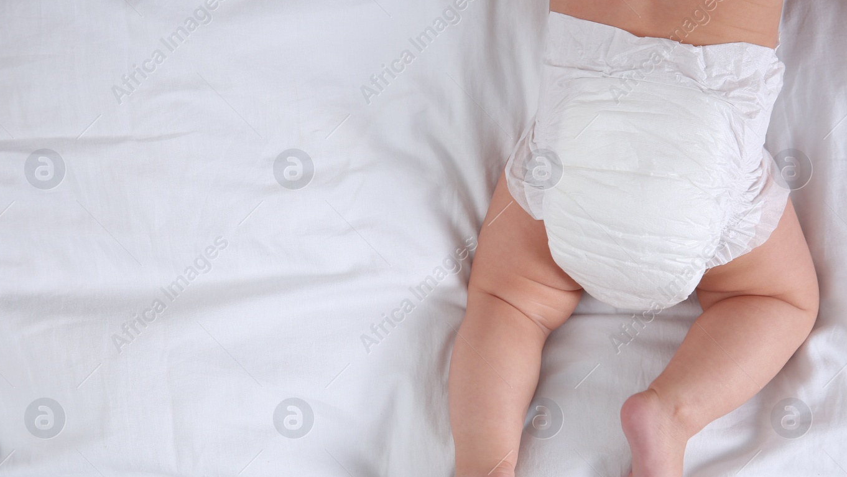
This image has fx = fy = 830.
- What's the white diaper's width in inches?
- roughly 7.9 inches
